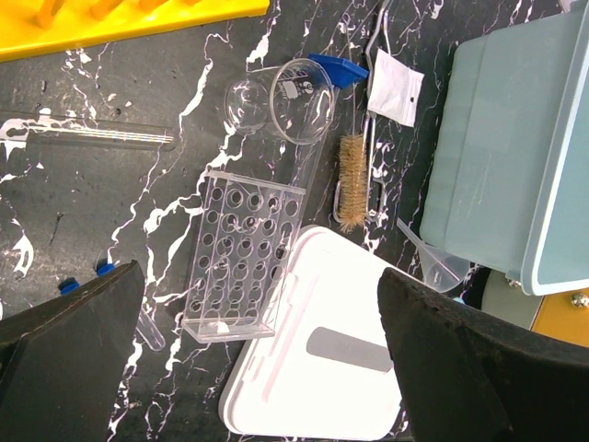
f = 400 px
Q: From the tips of the fingers, how far is it to the teal bin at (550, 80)? [centimetres] Number only.
A: 38.3
